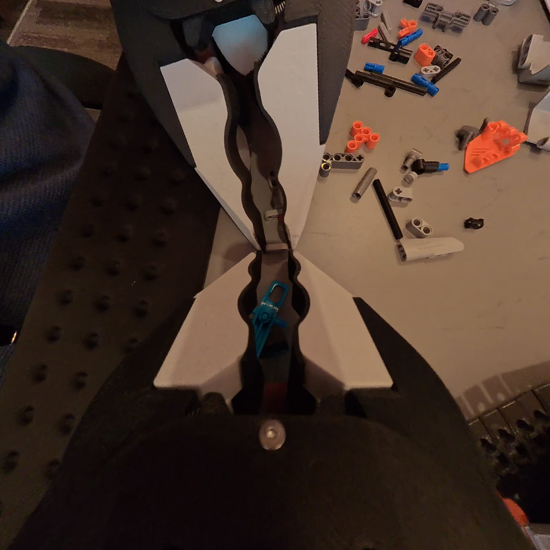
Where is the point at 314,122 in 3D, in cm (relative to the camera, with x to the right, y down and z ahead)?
(1.8, -6.9, 10.4)

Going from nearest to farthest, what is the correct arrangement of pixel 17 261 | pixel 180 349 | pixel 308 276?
1. pixel 180 349
2. pixel 308 276
3. pixel 17 261

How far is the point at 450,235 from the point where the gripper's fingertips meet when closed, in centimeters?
12.4

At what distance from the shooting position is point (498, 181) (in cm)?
16.9

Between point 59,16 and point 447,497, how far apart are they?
233.4 cm

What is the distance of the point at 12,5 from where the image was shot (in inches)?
52.19

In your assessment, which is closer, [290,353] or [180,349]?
[180,349]

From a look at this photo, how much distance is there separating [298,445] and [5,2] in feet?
8.420

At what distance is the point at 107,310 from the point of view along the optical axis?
0.443 feet

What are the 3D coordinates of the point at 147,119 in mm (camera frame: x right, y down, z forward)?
(-90, -110, 163)

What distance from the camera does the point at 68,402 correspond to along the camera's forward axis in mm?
124

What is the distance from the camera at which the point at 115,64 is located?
48.03 inches

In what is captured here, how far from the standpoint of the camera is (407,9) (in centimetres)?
20.6

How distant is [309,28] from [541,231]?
197mm

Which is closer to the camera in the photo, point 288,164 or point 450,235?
point 288,164

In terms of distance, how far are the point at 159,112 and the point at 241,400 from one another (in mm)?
157

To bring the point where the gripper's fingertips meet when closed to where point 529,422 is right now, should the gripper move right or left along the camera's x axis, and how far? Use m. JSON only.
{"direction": "right", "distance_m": 0.143}

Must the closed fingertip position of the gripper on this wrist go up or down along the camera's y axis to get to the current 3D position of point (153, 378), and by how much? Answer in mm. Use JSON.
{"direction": "down", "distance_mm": 44}

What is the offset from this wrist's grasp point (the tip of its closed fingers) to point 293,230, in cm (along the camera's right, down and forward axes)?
(1.1, -1.2, -1.2)

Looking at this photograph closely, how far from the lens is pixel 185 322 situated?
0.270ft

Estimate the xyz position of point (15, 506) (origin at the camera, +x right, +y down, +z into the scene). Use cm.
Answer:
(-12.8, 11.5, 11.4)

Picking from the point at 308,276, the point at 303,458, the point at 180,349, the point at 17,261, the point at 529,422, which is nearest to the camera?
the point at 303,458

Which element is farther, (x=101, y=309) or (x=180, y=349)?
(x=101, y=309)

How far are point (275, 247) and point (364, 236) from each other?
0.209ft

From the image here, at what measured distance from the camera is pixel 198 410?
63 mm

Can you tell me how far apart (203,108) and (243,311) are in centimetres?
9.4

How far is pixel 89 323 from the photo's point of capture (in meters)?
0.134
